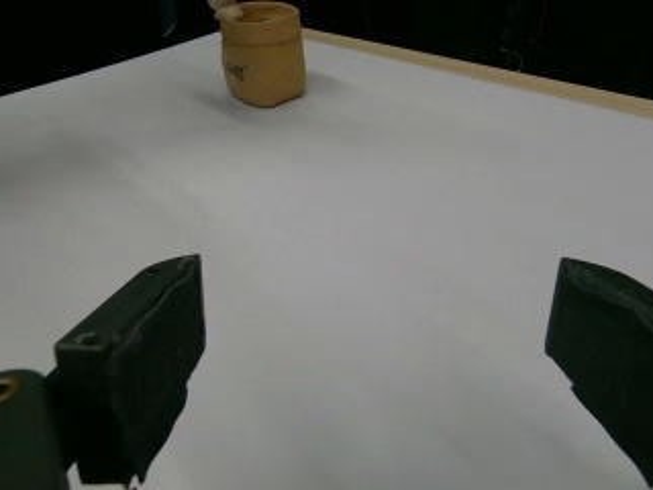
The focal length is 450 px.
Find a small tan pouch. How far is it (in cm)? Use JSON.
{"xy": [264, 54], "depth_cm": 39.3}
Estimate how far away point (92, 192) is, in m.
0.332
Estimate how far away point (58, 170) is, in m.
0.362
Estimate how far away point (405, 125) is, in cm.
37.4
